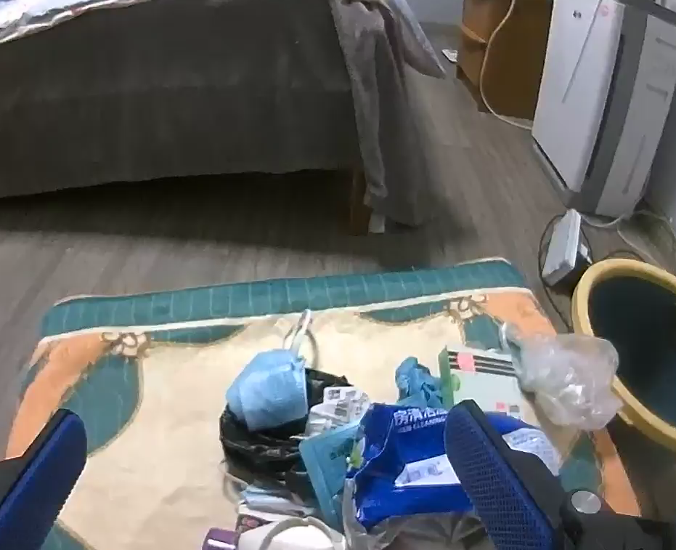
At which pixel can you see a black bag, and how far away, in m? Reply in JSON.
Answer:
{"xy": [253, 442], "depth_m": 0.283}

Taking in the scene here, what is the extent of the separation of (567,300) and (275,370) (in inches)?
28.16

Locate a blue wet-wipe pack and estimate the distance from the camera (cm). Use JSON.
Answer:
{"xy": [402, 464], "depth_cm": 24.1}

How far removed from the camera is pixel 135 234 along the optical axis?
87.2cm

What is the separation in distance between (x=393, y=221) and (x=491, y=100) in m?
0.916

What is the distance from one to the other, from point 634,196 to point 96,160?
4.392ft

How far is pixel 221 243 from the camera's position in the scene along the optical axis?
0.867 m

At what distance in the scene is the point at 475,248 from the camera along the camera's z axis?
0.912 meters

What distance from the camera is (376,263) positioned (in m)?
0.853

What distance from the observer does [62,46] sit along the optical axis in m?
0.678

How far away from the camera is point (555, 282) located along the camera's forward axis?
82.1 cm

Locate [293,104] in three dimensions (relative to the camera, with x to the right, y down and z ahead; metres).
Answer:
(-0.070, -0.295, 0.730)

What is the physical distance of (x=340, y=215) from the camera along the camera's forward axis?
0.963 m

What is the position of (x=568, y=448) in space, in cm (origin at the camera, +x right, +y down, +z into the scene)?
(19.8, 14.0, 31.7)

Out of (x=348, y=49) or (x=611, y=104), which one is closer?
(x=348, y=49)

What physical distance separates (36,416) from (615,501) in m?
0.491

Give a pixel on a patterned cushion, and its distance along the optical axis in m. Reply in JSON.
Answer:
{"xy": [94, 533], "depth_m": 0.244}

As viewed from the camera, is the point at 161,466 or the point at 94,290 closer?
the point at 161,466

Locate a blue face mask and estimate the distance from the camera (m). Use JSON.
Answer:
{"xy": [271, 388], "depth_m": 0.295}

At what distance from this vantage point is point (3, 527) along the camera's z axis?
0.177ft

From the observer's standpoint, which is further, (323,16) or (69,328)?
(323,16)
